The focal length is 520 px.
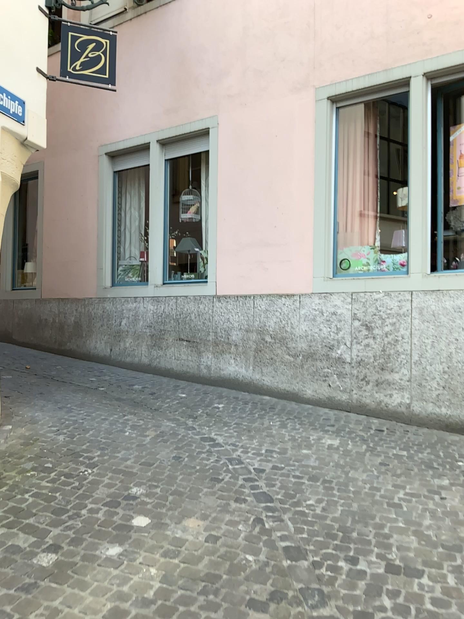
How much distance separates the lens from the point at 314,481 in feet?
11.4

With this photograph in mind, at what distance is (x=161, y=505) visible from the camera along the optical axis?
9.90 feet

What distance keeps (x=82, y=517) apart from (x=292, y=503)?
122 cm

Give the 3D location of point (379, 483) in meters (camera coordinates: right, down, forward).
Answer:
(0.97, 1.17, 3.45)

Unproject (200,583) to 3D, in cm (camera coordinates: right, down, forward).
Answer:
(-14, 122, 229)

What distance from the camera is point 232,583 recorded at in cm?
231

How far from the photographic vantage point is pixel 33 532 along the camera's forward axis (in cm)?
267

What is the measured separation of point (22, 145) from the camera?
4.34m

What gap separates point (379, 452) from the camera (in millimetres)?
4102

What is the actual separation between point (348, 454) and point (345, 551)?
149 centimetres

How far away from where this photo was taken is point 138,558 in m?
2.45

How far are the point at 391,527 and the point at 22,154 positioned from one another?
3921mm

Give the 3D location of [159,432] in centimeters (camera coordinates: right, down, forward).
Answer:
(-61, 105, 434)

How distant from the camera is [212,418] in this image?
4879mm

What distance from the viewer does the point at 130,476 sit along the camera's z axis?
3420 millimetres
